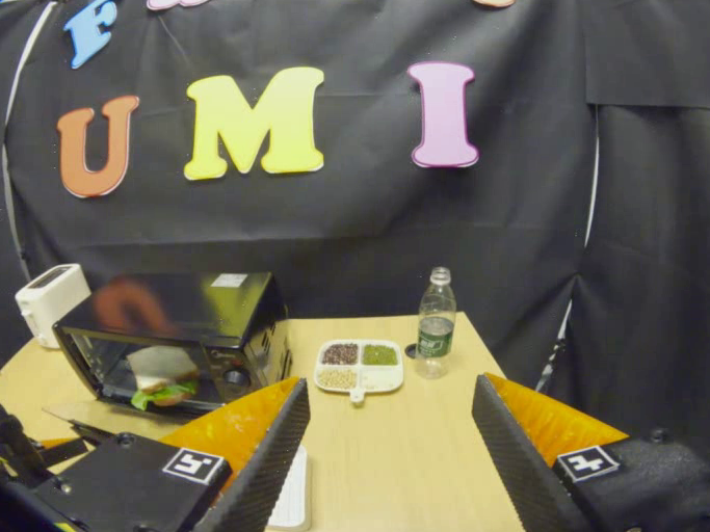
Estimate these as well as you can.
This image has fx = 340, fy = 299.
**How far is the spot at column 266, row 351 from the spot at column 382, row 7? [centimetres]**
89.2 cm

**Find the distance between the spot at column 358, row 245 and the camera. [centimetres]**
79.7 cm

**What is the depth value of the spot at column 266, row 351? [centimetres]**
46.3 cm

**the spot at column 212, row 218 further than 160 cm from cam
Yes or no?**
No

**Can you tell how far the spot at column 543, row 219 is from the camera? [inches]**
30.0 in

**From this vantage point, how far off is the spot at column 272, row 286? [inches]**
22.6 in

